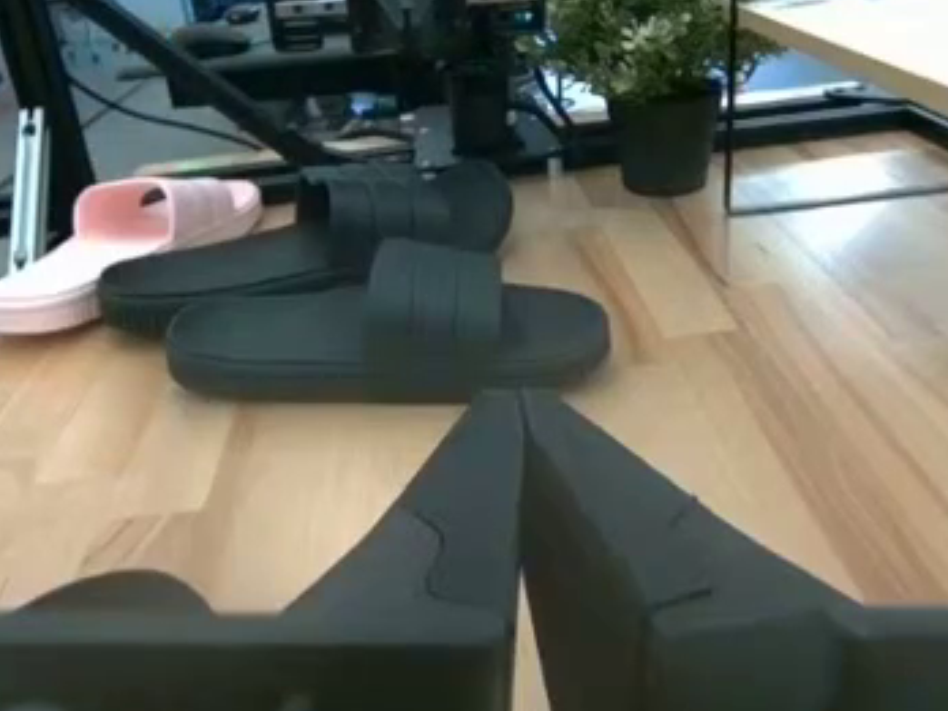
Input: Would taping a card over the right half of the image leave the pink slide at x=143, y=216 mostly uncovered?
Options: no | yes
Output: yes
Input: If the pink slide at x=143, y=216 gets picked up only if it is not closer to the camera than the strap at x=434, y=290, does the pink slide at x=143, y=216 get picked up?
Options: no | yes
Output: yes
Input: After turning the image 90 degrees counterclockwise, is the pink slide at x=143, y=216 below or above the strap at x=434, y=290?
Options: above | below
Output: below
